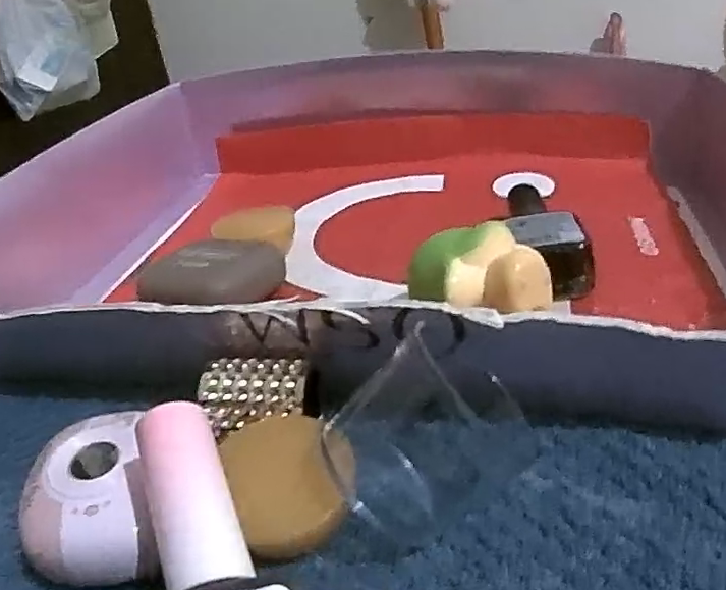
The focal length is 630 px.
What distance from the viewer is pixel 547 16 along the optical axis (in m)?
1.227

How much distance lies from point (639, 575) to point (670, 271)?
14.7cm

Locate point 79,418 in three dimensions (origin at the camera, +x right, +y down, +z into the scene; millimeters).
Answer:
(-96, 40, 193)

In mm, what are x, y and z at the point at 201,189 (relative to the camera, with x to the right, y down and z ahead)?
(-96, -67, 373)

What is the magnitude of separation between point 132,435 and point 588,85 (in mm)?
299

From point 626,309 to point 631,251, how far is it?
49mm

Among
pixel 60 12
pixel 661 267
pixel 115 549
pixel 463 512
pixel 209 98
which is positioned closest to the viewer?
pixel 115 549

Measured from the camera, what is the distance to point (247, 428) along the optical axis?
0.502ft

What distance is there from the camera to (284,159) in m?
0.372

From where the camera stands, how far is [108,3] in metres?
1.221

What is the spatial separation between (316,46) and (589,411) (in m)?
1.392

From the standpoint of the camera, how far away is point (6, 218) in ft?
0.775

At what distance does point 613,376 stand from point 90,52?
1161 mm

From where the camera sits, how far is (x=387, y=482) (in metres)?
0.138

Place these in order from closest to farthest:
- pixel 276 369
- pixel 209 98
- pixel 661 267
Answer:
pixel 276 369 < pixel 661 267 < pixel 209 98

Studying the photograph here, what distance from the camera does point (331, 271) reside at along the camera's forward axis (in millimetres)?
259

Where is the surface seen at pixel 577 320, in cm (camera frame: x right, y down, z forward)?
(5.2, 0.4, 14.4)

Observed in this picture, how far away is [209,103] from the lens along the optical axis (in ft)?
1.231

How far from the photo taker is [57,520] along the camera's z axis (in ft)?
0.410

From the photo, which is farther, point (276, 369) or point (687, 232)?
point (687, 232)

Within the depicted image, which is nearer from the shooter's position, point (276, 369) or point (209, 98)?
point (276, 369)

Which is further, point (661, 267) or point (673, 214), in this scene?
point (673, 214)

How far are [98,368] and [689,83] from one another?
1.082 feet
